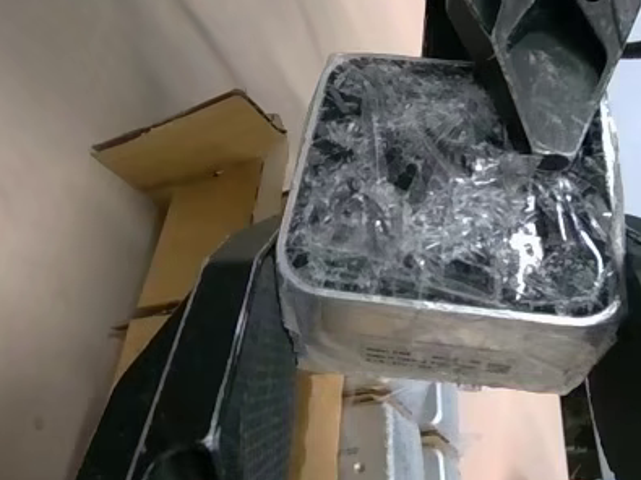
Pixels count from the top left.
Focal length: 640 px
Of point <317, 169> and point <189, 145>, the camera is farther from point <189, 145>.
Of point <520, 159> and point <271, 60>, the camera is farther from point <271, 60>.
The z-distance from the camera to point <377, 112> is 8.8 centimetres.
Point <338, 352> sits 9.1 centimetres from the camera.
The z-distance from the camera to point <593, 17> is 7.9 centimetres.
